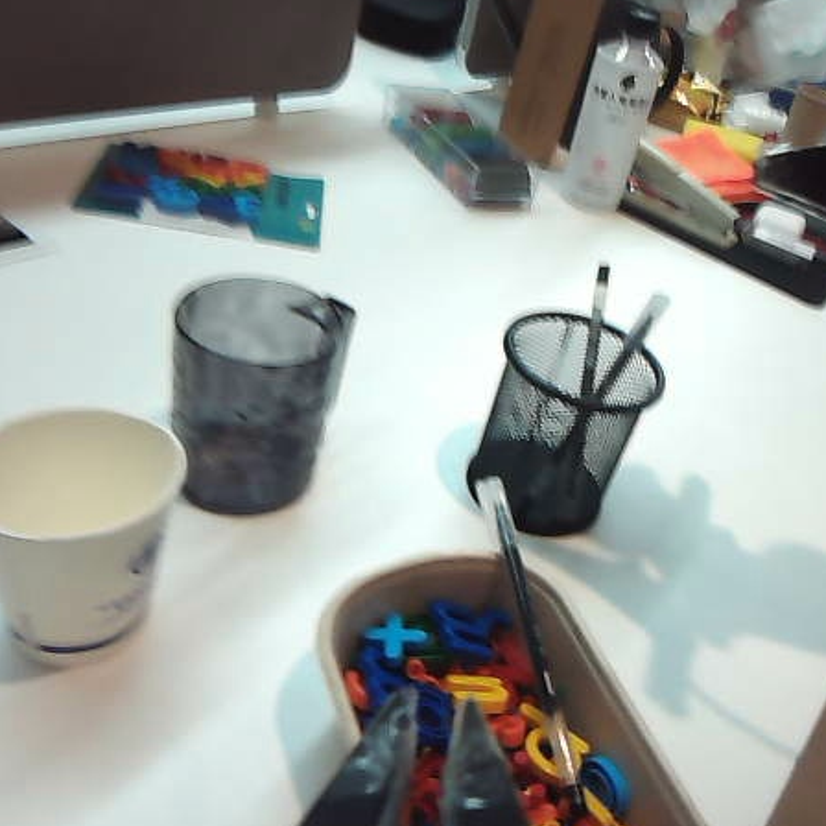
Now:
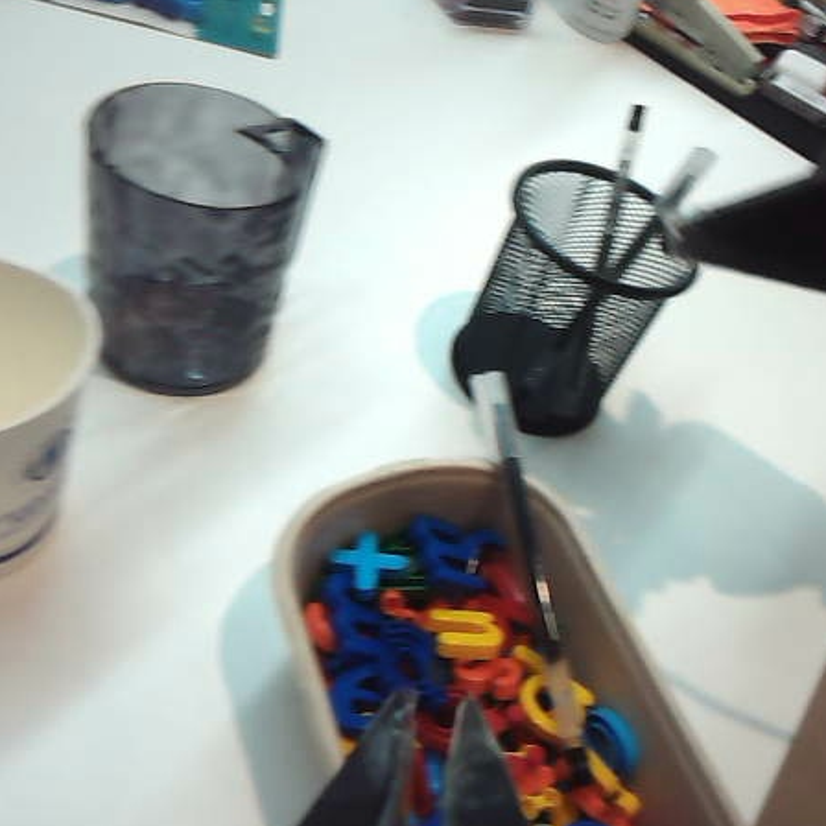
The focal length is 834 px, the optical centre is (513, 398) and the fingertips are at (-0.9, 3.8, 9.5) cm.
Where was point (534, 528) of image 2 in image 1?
[532, 604]
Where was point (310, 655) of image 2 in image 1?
[349, 712]
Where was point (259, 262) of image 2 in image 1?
[305, 406]
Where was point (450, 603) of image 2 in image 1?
[465, 670]
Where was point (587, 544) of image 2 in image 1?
[580, 619]
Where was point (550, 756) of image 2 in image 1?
[551, 794]
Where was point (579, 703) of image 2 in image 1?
[576, 751]
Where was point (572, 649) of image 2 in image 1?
[570, 707]
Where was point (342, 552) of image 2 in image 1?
[373, 629]
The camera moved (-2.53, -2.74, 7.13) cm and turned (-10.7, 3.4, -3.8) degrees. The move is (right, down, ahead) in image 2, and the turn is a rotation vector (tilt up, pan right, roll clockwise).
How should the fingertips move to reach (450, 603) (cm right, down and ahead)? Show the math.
In image 1: (465, 670)
Lens distortion: small
Corrected for the turn = (465, 670) rotated by (10.7, -3.4, 3.8) degrees = (406, 502)
Parallax in y = 502 - 603 = -101 px
Pixels from centre = 502 - 398 = 104 px
Depth = (focal length * move down - pixels from centre * move ahead) / parallax = (834 * (-2.74) - 104 * 7.13) / (-101) = (-2285.16 - 741.52) / (-101) = -3026.68 / (-101) = 30.0 cm
Right of the camera = (x - centre x) * depth / focal length = (450 - 513) * 30.0 / 834 = -2.3 cm
Down from the camera = (y - centre y) * depth / focal length = (603 - 398) * 30.0 / 834 = 7.4 cm
From the fingertips = (right, down, depth) - fingertips = (-2.3, 7.4, 30.0) - (-0.9, 3.8, 9.5) = (-1.4, 3.6, 20.5) cm
Is that point where the fingertips would close? no
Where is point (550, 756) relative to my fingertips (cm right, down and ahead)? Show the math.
In image 1: (551, 794)
Lens distortion: small
Corrected for the turn = (551, 794) rotated by (10.7, -3.4, 3.8) degrees = (481, 617)
Parallax in y = 617 - 756 = -139 px
Pixels from centre = 617 - 398 = 219 px
Depth = (focal length * move down - pixels from centre * move ahead) / parallax = (834 * (-2.74) - 219 * 7.13) / (-139) = (-2285.16 - 1561.47) / (-139) = -3846.63 / (-139) = 27.7 cm
Right of the camera = (x - centre x) * depth / focal length = (550 - 513) * 27.7 / 834 = 1.2 cm
Down from the camera = (y - centre y) * depth / focal length = (756 - 398) * 27.7 / 834 = 11.9 cm
From the fingertips = (right, down, depth) - fingertips = (1.2, 11.9, 27.7) - (-0.9, 3.8, 9.5) = (2.1, 8.1, 18.2) cm
Is that point where the fingertips would close? no
